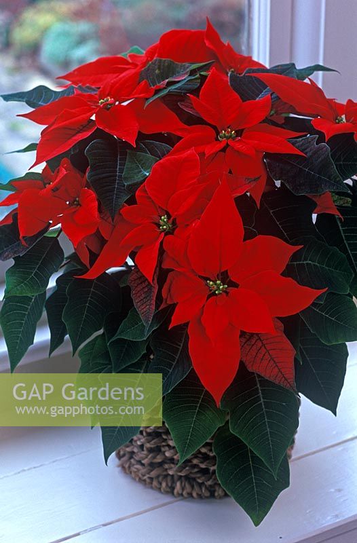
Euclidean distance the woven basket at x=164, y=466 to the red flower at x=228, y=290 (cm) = 27
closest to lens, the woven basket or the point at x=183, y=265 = point at x=183, y=265
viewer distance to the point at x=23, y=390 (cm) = 115
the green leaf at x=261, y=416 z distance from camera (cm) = 93
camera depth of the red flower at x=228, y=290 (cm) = 86
